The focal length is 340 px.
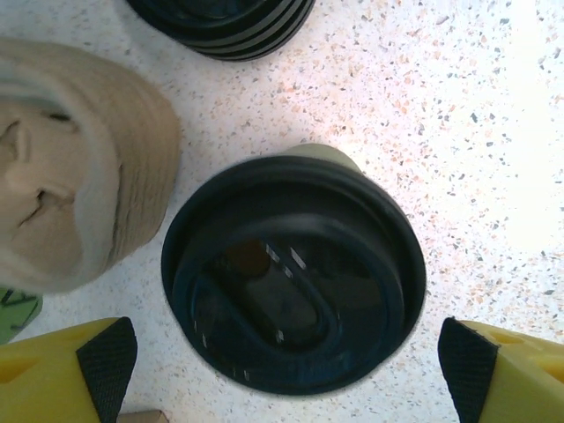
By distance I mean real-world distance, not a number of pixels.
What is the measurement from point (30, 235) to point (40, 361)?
123 millimetres

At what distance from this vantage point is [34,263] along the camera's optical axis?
15.8 cm

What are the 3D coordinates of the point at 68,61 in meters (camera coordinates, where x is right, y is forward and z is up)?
(-0.085, 0.135, 0.060)

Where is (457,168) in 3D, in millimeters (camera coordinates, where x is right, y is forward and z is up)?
(104, 201, 25)

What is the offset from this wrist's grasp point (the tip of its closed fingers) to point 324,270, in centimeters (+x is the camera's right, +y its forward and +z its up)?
(1.1, 0.4, 1.7)

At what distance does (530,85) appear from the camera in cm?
18.0

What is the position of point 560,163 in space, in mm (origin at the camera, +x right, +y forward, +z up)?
(156, 190, 27)

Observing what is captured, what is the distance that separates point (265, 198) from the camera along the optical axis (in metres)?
0.097

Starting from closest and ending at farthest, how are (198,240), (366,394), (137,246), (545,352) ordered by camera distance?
1. (545,352)
2. (198,240)
3. (137,246)
4. (366,394)

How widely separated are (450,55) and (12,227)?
0.241m

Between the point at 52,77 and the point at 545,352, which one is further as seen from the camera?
the point at 52,77

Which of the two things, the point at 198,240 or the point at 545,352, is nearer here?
the point at 545,352

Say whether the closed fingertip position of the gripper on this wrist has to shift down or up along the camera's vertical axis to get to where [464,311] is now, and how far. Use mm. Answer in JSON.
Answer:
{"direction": "down", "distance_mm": 34}

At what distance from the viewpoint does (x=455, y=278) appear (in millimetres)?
225

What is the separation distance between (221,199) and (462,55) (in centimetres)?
15.9

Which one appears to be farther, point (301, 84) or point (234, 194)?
point (301, 84)

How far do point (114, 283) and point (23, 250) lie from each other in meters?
0.127

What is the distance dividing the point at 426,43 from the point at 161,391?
1.126 ft

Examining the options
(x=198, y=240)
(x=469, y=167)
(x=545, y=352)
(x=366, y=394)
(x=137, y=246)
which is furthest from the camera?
(x=366, y=394)

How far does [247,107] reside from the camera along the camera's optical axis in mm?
211

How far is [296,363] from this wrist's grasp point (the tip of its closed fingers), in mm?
23

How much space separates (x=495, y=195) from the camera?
0.202 meters

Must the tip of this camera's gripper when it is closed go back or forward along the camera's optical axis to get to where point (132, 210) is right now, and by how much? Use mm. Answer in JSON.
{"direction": "forward", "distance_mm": 59}

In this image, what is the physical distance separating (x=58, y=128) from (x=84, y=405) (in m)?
0.142

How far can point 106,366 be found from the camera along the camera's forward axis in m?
0.080

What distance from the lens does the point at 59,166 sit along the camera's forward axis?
0.177 metres

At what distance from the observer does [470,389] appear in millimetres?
79
